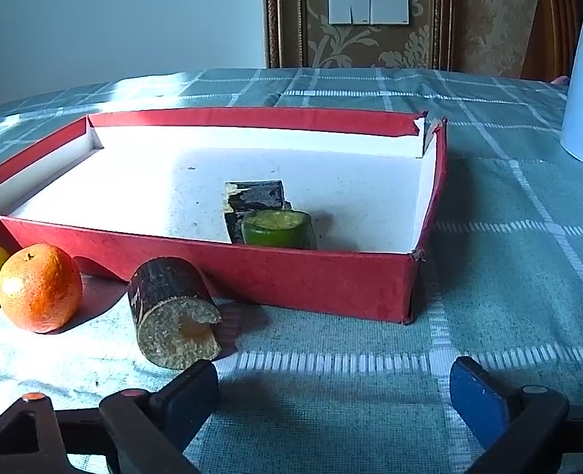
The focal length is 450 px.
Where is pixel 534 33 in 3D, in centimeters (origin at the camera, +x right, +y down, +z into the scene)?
(57.4, -50.7, 91.0)

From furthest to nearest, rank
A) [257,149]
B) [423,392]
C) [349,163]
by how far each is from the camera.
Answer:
[257,149]
[349,163]
[423,392]

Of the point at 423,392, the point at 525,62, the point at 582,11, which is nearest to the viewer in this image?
the point at 423,392

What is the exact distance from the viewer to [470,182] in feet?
0.993

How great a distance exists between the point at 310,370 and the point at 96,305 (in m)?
0.113

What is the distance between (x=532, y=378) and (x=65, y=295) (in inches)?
7.94

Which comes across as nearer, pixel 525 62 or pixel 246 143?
pixel 246 143

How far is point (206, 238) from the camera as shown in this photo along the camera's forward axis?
256mm

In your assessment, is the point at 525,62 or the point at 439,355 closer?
the point at 439,355

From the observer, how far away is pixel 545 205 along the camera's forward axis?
272mm

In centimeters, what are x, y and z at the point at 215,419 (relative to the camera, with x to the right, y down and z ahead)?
(-2.8, 6.4, 15.1)

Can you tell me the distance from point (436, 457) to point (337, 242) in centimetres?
13.3

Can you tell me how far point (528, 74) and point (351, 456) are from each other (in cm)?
111.7

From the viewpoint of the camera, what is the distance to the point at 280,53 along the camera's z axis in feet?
2.870

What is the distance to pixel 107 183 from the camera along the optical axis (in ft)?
1.087

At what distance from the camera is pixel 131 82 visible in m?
0.686

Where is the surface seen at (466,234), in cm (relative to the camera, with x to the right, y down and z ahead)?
(9.9, -0.2, 24.5)

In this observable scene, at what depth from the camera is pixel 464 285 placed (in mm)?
206

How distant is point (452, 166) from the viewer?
32.7 cm

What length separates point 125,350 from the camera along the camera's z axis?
182 mm

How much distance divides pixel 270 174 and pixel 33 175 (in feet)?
0.676

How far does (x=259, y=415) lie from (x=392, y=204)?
0.165m

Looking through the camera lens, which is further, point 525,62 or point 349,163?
point 525,62
